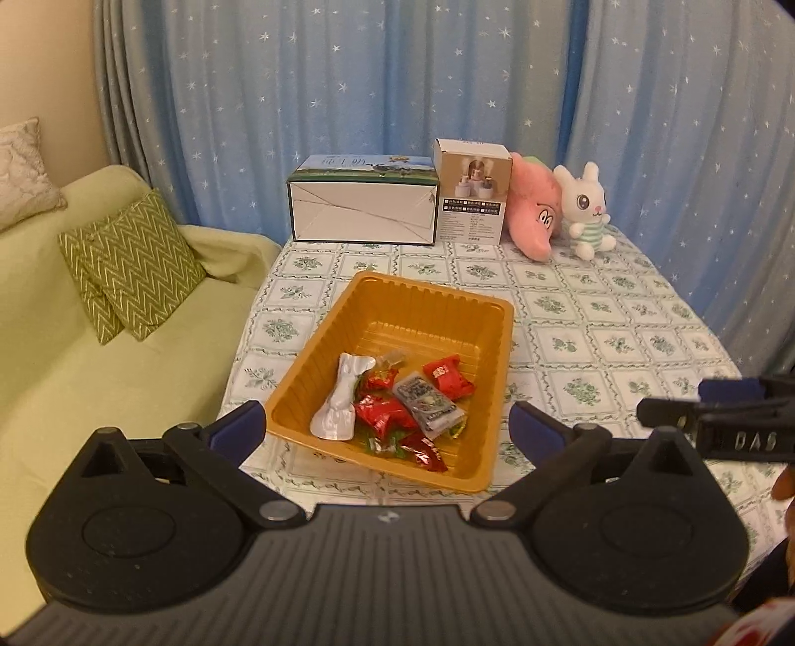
To increase the gap between the grey packet at column 427, row 402 and the white rabbit plush at column 586, row 208 by moving only the grey packet at column 427, row 402, do I sweep it right or left in the image?
A. left B. right
A.
Would an on-camera flash light the white rabbit plush at column 586, row 208 more strongly than the white wrapper?
A. yes B. no
B.
Would the white rabbit plush at column 586, row 208 need a longer hook than the white wrapper to pull it in to the camera?
A. no B. yes
B.
To shift a digital zoom from framing the pink plush at column 534, row 218 to framing the white wrapper, which horizontal direction must the view pan in the image, left or right?
A. left B. right
A.
